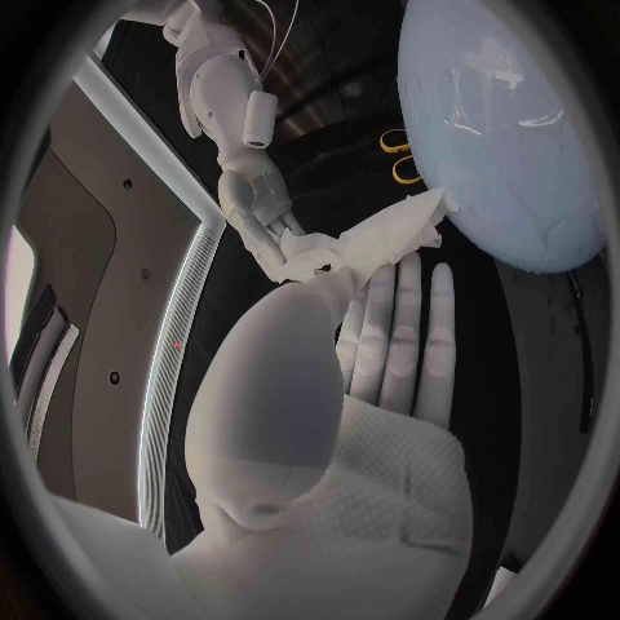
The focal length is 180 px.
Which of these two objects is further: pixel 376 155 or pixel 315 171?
pixel 315 171

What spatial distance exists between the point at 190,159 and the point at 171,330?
112.0cm

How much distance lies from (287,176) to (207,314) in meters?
0.980

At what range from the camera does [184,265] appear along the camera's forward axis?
1.127m

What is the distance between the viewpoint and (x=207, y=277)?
4.271ft

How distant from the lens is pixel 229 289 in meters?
1.071

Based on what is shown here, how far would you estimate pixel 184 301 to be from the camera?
1.131m

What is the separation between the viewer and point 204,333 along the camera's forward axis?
105.9cm

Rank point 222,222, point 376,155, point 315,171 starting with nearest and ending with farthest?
point 376,155, point 315,171, point 222,222

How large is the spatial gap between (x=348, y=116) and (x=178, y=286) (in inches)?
58.04

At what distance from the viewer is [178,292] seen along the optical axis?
1094 mm

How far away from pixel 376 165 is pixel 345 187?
199 mm

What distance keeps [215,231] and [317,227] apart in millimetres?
1039

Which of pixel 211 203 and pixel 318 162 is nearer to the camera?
pixel 318 162

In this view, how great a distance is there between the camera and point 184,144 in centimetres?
92.0

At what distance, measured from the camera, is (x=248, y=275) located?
3.338ft

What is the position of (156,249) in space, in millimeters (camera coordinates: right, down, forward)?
(-1101, -351, 931)

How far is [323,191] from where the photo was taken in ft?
3.065

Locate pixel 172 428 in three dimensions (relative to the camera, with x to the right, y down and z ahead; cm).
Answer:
(-102.8, 69.2, 94.2)

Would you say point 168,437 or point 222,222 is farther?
point 222,222

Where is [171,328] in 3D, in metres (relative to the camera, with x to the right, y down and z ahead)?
(-1.025, 0.101, 1.036)

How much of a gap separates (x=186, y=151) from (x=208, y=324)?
3.793 feet

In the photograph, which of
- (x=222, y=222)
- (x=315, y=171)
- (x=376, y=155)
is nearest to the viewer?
(x=376, y=155)
